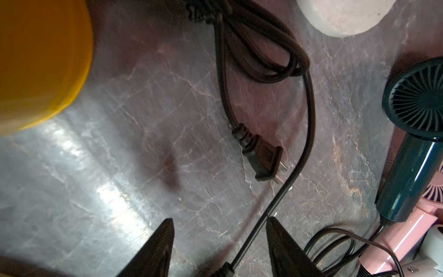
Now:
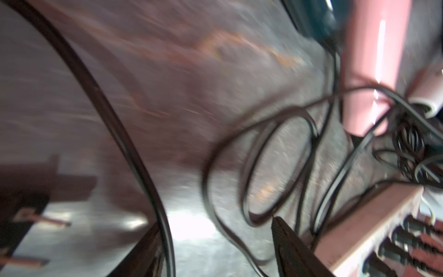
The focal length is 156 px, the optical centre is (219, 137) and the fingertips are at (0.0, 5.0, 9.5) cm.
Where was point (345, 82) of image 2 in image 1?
[375, 239]
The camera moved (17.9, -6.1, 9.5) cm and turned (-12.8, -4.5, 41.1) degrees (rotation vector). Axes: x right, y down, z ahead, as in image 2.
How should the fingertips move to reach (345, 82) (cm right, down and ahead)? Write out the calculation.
In image 1: (375, 239)
Lens distortion: small
With the camera's turn undone = (375, 239) rotated by (12.8, 4.5, -41.1) degrees = (414, 72)
Shift in x = 414 − 345 = 69 px
Pixels from centre = 414 − 219 = 195 px
Depth = (focal length × move right − pixels from centre × move ahead) / shift = (156 × 17.9 − 195 × 9.5) / 69 = (2792.4 − 1852.5) / 69 = 939.9 / 69 = 13.6 cm
Right of the camera ≈ 11.0 cm
Down from the camera ≈ -4.5 cm
From the fingertips = (right, down, depth) − fingertips = (11.0, -4.5, 13.6) − (0.0, 5.0, 9.5) = (11.0, -9.5, 4.1) cm
Between the fingers? no
